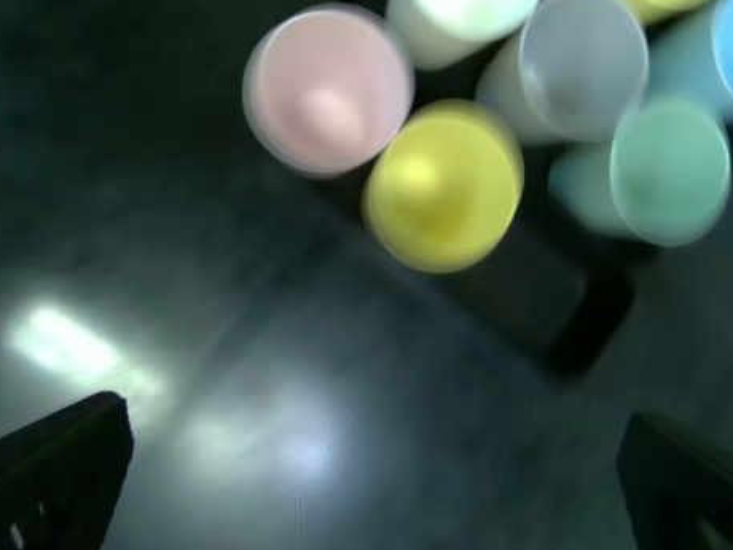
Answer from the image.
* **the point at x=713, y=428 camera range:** 393 millimetres
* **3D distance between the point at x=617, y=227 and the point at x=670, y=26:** 127 millimetres
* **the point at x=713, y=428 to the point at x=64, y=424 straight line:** 446 millimetres
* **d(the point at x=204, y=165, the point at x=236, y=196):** 27 millimetres
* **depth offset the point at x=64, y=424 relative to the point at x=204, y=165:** -228 millimetres
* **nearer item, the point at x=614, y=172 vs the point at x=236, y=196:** the point at x=614, y=172
